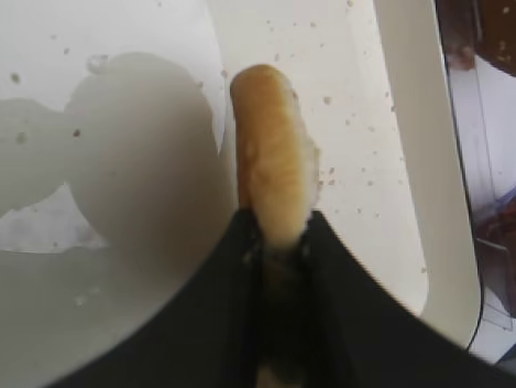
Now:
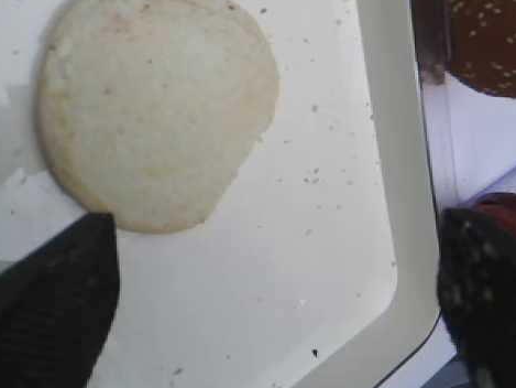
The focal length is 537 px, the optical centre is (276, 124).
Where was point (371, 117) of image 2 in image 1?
[392, 108]
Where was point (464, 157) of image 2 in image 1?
[499, 148]
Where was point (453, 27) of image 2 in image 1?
[482, 3]
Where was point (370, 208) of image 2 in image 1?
[394, 210]
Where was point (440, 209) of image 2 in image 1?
[474, 208]
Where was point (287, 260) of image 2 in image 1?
hidden
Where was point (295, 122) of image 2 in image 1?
[305, 119]
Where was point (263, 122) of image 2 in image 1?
hidden
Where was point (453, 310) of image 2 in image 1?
on the gripper
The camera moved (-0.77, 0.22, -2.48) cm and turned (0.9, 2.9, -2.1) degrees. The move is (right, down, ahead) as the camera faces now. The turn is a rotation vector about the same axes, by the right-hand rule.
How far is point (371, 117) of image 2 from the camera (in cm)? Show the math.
Same point in image 1: (392, 108)
Lens distortion: small
Corrected for the turn = (392, 108) rotated by (-0.9, -2.9, 2.1) degrees = (364, 120)
Disparity in x = 364 − 371 = -7 px, too small to triangulate
Depth ≈ 26.8 cm
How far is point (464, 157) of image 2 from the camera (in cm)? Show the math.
Same point in image 1: (499, 148)
Lens distortion: small
Corrected for the turn = (499, 148) rotated by (-0.9, -2.9, 2.1) degrees = (467, 163)
Disparity in y = 163 − 157 = 6 px, too small to triangulate
Depth ≈ 32.3 cm
